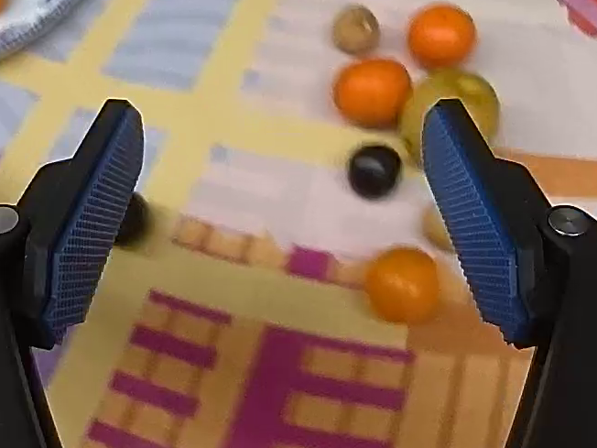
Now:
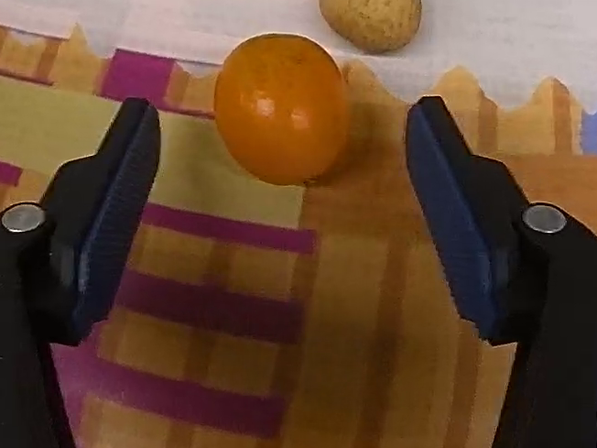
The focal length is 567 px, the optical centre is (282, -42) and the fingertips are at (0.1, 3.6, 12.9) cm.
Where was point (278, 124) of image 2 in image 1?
[401, 291]
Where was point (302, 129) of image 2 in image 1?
[415, 294]
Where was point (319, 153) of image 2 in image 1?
[422, 307]
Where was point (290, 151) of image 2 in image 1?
[406, 306]
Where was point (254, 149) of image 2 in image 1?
[385, 305]
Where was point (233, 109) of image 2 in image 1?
[381, 285]
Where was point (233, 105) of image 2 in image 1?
[381, 283]
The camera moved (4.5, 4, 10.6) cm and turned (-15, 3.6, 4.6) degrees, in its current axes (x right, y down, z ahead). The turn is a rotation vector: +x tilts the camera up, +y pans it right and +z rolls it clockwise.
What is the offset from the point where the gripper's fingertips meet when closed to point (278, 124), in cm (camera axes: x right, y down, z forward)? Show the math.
In image 1: (401, 291)
Lens distortion: too large to triangulate
Estimated depth ≈ 11.5 cm
Right of the camera = (x − centre x) × depth / focal length = (278 − 282) × 11.5 / 567 = -0.1 cm
Down from the camera = (y − centre y) × depth / focal length = (124 − (-42)) × 11.5 / 567 = 3.4 cm
Offset = (right, down, depth) − fingertips = (-0.1, 3.4, 11.5) − (0.1, 3.6, 12.9) = (-0.2, -0.2, -1.4) cm
Would closing now pinch that exact spot? yes
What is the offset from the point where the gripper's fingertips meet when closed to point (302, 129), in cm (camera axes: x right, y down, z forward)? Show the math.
In image 1: (415, 294)
Lens distortion: too large to triangulate
Estimated depth ≈ 11.5 cm
Right of the camera = (x − centre x) × depth / focal length = (302 − 282) × 11.5 / 567 = 0.4 cm
Down from the camera = (y − centre y) × depth / focal length = (129 − (-42)) × 11.5 / 567 = 3.5 cm
Offset = (right, down, depth) − fingertips = (0.4, 3.5, 11.5) − (0.1, 3.6, 12.9) = (0.3, -0.1, -1.4) cm
Would closing now pinch that exact spot? yes
